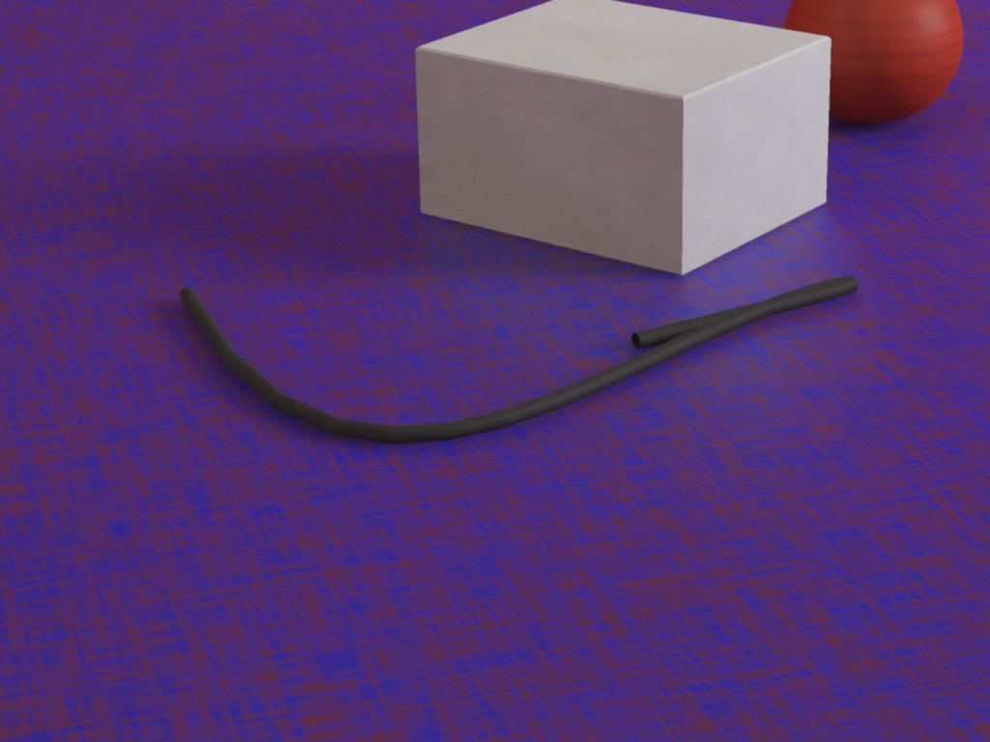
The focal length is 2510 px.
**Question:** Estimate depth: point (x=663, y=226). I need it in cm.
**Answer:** From where the picture was taken, point (x=663, y=226) is about 73.1 cm away.

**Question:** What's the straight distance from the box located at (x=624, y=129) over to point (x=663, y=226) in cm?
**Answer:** The box located at (x=624, y=129) and point (x=663, y=226) sit about 3.0 cm from each other.

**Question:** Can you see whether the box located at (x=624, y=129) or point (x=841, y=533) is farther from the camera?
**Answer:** Of the box located at (x=624, y=129) and point (x=841, y=533), the one farther from the camera is the box located at (x=624, y=129).

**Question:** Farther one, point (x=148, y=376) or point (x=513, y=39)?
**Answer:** When point (x=148, y=376) and point (x=513, y=39) are compared by camera distance, the farther is point (x=513, y=39).

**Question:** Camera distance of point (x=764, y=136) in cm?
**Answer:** The depth of point (x=764, y=136) is 75.2 cm.

